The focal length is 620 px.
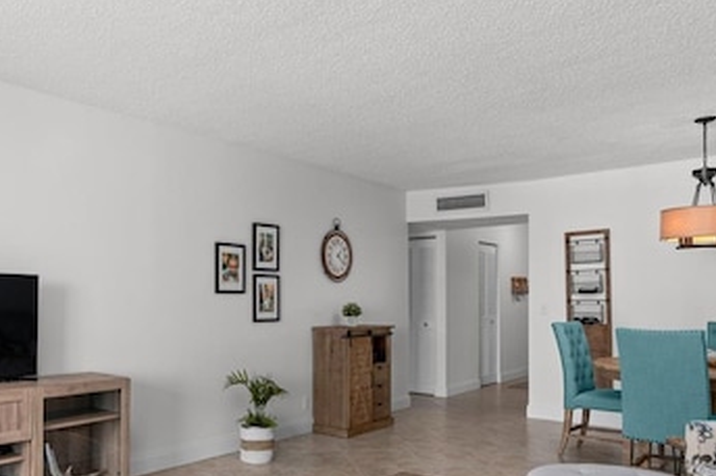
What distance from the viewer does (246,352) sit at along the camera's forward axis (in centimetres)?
491

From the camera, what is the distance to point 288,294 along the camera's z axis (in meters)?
5.42

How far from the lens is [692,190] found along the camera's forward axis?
235 inches

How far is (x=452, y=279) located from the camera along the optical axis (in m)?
8.39

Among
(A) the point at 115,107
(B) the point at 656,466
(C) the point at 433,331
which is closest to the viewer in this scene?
(A) the point at 115,107

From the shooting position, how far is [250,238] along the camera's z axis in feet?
16.6

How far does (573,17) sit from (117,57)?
2.14m

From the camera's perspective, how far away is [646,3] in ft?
9.58

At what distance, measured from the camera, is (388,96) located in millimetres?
3969

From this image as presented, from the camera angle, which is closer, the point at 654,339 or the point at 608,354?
the point at 654,339

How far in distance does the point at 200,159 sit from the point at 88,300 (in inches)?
57.2

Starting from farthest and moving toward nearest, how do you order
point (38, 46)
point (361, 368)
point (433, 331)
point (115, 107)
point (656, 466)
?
point (433, 331) > point (361, 368) > point (656, 466) > point (115, 107) > point (38, 46)

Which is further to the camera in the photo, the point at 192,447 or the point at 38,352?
the point at 192,447

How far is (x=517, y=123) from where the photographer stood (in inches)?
184

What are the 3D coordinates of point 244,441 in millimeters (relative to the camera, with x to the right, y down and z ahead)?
(-838, 1499, 4372)

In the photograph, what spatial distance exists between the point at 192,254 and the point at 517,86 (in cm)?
241

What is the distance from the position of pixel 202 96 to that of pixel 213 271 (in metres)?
1.43

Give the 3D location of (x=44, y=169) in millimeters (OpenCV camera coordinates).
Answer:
(-1899, -422, 3549)

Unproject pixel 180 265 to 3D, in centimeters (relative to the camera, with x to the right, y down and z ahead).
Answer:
(-131, 20, 439)

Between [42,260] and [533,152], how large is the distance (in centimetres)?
397

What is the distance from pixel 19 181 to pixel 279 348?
2.61 m

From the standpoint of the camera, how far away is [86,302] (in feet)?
12.2
